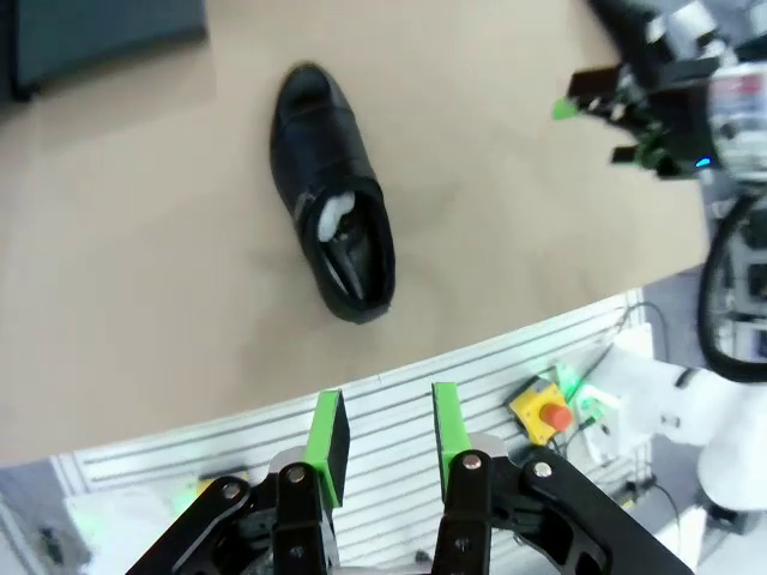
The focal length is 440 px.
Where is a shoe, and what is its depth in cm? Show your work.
Location: (330, 238)
Opposite edges: (289, 210), (376, 177)
Size in pixels = sqrt((376 - 289)^2 + (210 - 177)^2) = 93 px
Actual size: about 8.6 cm
Distance from the camera = focal length * actual size / size in pixels = 440 * 8.6 / 93 = 40.7 cm
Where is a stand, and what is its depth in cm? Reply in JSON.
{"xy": [109, 35], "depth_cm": 31.3}
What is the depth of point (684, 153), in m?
0.26
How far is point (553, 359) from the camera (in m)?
0.68
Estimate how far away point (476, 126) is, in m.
0.49
